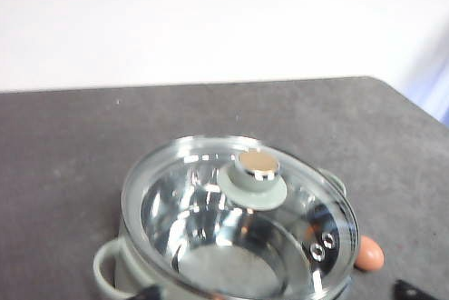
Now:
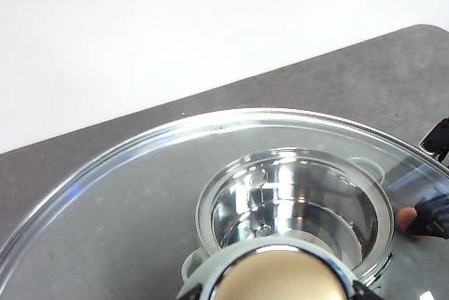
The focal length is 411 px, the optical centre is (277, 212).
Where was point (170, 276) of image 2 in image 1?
[69, 276]
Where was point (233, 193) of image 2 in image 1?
[174, 182]
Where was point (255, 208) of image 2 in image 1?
[196, 209]
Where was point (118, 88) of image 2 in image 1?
[45, 55]
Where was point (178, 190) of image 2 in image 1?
[97, 179]
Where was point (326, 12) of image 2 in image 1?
[287, 38]
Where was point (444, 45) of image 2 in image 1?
[390, 99]
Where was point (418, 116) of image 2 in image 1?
[366, 155]
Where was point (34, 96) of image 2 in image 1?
out of view
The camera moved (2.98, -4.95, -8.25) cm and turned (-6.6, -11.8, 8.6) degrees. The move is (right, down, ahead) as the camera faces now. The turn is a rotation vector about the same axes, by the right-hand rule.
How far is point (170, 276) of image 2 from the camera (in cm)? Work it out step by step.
Match in image 1: (69, 276)
Lens distortion: small
Corrected for the turn = (69, 276) rotated by (6.6, 11.8, -8.6) degrees = (176, 247)
Parallax in y = 247 - 276 = -29 px
Pixels from centre = 247 - 212 = 35 px
Depth = (focal length * move down - pixels from centre * move ahead) / parallax = (411 * (-4.95) - 35 * (-8.25)) / (-29) = (-2034.45 - (-288.75)) / (-29) = -1745.7 / (-29) = 60.2 cm
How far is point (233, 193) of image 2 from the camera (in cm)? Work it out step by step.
Match in image 1: (174, 182)
Lens distortion: small
Corrected for the turn = (174, 182) rotated by (6.6, 11.8, -8.6) degrees = (253, 145)
Parallax in y = 145 - 193 = -48 px
Pixels from centre = 145 - 212 = -67 px
Depth = (focal length * move down - pixels from centre * move ahead) / parallax = (411 * (-4.95) - (-67) * (-8.25)) / (-48) = (-2034.45 - 552.75) / (-48) = -2587.2 / (-48) = 53.9 cm
